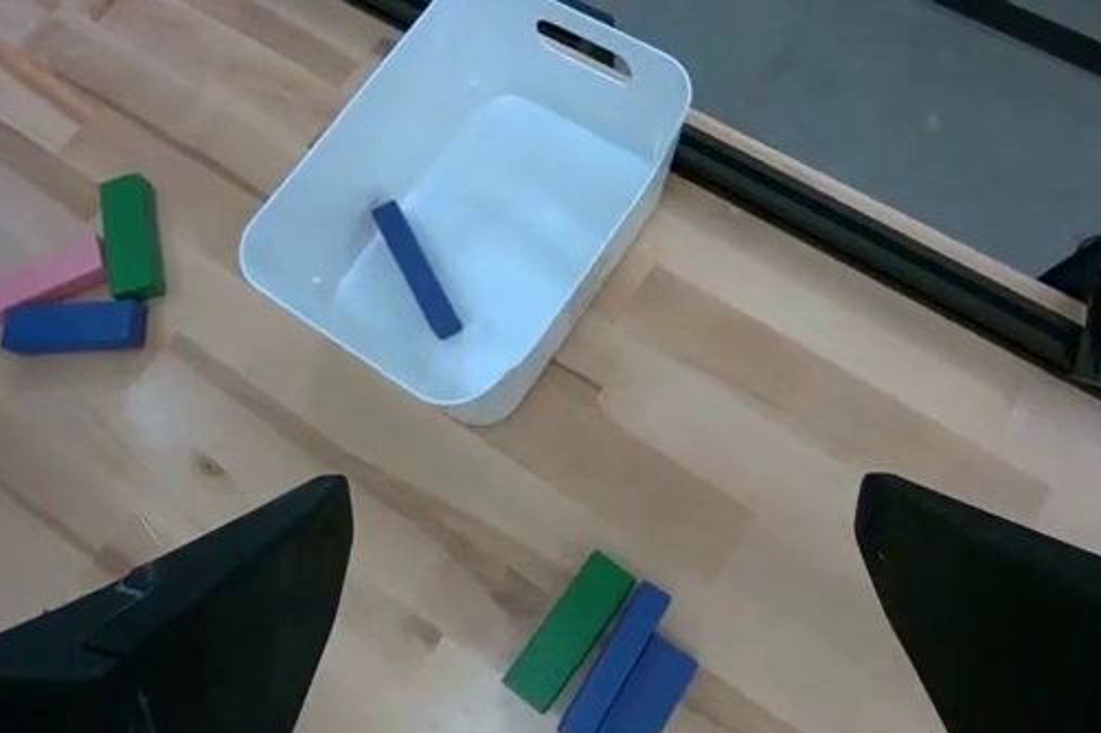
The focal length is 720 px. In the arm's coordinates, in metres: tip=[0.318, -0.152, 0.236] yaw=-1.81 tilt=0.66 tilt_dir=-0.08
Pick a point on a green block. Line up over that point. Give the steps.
Green block: pixel (588, 604)
Spot straight below the gripper: (637, 575)
Error right in the picture ≈ -0.023 m
Error up in the picture ≈ -0.013 m
Picture right, in the arm's axes = (cos(yaw), sin(yaw)) = (cos(-1.81), sin(-1.81)) = (-0.237, -0.972)
Picture up, in the arm's axes = (-sin(yaw), cos(yaw)) = (0.972, -0.237)
Move = error right × picture right + error up × picture up = -0.023 × (-0.237, -0.972) + (-0.013) × (0.972, -0.237) = (-0.007, 0.025) m
Target = tip + move = (0.318, -0.152) + (-0.007, 0.025) = (0.311, -0.127) m
Length of the move = √((-0.007)² + 0.025²) = 0.026 m
Lined up already (within 0.02 m)? 0.026 ≥ 0.02, so no
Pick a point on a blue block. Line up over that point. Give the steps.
Blue block: pixel (584, 716)
Spot straight below the gripper: (637, 575)
Error right in the picture ≈ -0.025 m
Error up in the picture ≈ -0.060 m
Picture right, in the arm's axes = (cos(yaw), sin(yaw)) = (cos(-1.81), sin(-1.81)) = (-0.237, -0.972)
Picture up, in the arm's axes = (-sin(yaw), cos(yaw)) = (0.972, -0.237)
Move = error right × picture right + error up × picture up = -0.025 × (-0.237, -0.972) + (-0.060) × (0.972, -0.237) = (-0.052, 0.039) m
Target = tip + move = (0.318, -0.152) + (-0.052, 0.039) = (0.266, -0.113) m
Length of the move = √((-0.052)² + 0.039²) = 0.065 m
Lined up already (within 0.02 m)? 0.065 ≥ 0.02, so no
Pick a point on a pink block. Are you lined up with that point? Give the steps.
Pink block: pixel (66, 275)
Spot straight below the gripper: (637, 575)
Error right in the picture ≈ -0.313 m
Error up in the picture ≈ 0.162 m
Picture right, in the arm's axes = (cos(yaw), sin(yaw)) = (cos(-1.81), sin(-1.81)) = (-0.237, -0.972)
Picture up, in the arm's axes = (-sin(yaw), cos(yaw)) = (0.972, -0.237)
Move = error right × picture right + error up × picture up = -0.313 × (-0.237, -0.972) + 0.162 × (0.972, -0.237) = (0.232, 0.266) m
Target = tip + move = (0.318, -0.152) + (0.232, 0.266) = (0.550, 0.114) m
Length of the move = √(0.232² + 0.266²) = 0.353 m
Lined up (within 0.02 m)? 0.353 ≥ 0.02, so no
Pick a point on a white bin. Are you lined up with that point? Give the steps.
White bin: pixel (496, 134)
Spot straight below the gripper: (637, 575)
Error right in the picture ≈ -0.074 m
Error up in the picture ≈ 0.247 m
Picture right, in the arm's axes = (cos(yaw), sin(yaw)) = (cos(-1.81), sin(-1.81)) = (-0.237, -0.972)
Picture up, in the arm's axes = (-sin(yaw), cos(yaw)) = (0.972, -0.237)
Move = error right × picture right + error up × picture up = -0.074 × (-0.237, -0.972) + 0.247 × (0.972, -0.237) = (0.258, 0.013) m
Target = tip + move = (0.318, -0.152) + (0.258, 0.013) = (0.576, -0.139) m
Length of the move = √(0.258² + 0.013²) = 0.258 m
Lined up (within 0.02 m)? 0.258 ≥ 0.02, so no
